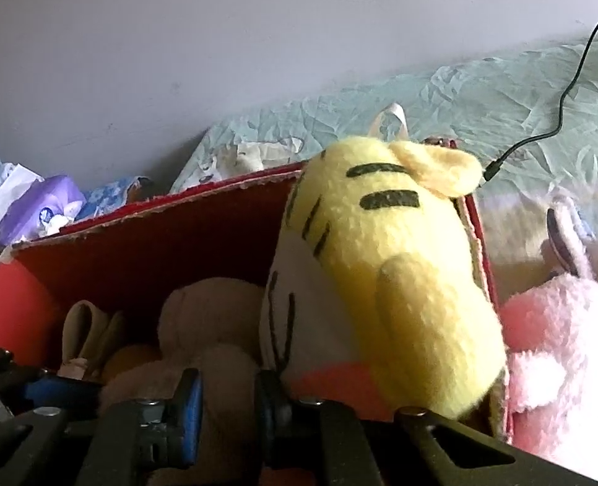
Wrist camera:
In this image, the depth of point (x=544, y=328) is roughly 16.5 centimeters.
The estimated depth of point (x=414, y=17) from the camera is 52.3 centimeters.
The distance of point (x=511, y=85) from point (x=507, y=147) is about 13.3 centimeters.
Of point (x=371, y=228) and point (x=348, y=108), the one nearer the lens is point (x=371, y=228).
